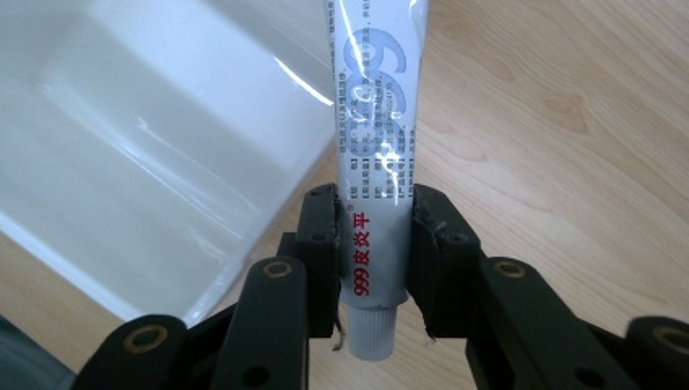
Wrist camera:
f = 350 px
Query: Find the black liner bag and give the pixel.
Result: Not visible
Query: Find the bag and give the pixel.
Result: No bag in view
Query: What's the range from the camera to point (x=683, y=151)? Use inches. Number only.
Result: 10.3
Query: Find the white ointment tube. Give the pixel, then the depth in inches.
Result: (x=374, y=155), 3.4 inches
